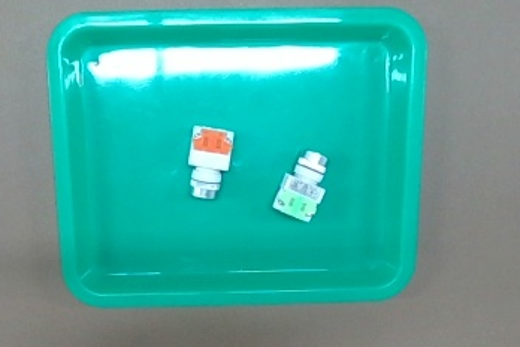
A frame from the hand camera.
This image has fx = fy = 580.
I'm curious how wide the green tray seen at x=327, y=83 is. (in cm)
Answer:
32.9
